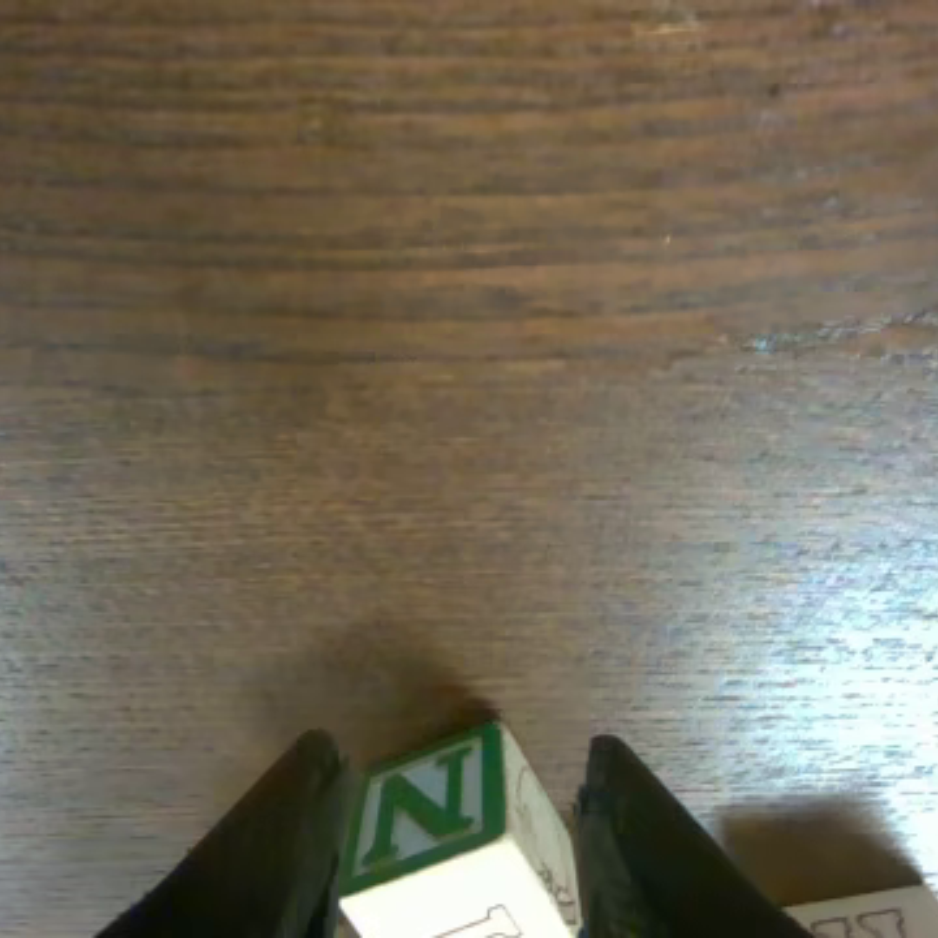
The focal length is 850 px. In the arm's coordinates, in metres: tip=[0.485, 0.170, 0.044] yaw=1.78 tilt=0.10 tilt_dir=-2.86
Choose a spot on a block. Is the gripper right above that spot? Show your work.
Block: pixel (459, 850)
Spot straight below the gripper: (459, 576)
Offset right in the image: about 0.000 m
Offset up in the image: about -0.028 m
Image right, in the arm's axes = (cos(yaw), sin(yaw)) = (cos(1.78), sin(1.78)) = (-0.208, 0.978)
Image up, in the arm's axes = (-sin(yaw), cos(yaw)) = (-0.978, -0.208)
Move = offset right * image right + offset up * image up = 0.000 * (-0.208, 0.978) + (-0.028) * (-0.978, -0.208) = (0.027, 0.006) m
Goal = tip + move = (0.485, 0.170) + (0.027, 0.006) = (0.512, 0.176) m
Length of the move = sqrt(0.027^2 + 0.006^2) = 0.028 m
Lined up (within 0.02 m)? 0.028 >= 0.02, so no
